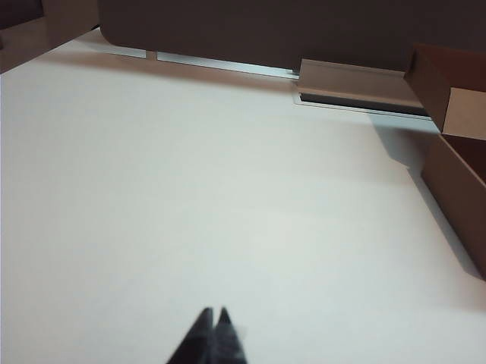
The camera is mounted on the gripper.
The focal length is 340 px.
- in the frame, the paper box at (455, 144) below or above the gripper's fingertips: Above.
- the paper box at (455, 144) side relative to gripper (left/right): Right.
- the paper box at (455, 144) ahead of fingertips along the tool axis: 34.6 centimeters.
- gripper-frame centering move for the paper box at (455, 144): 26.7 centimeters right / 9.1 centimeters down.
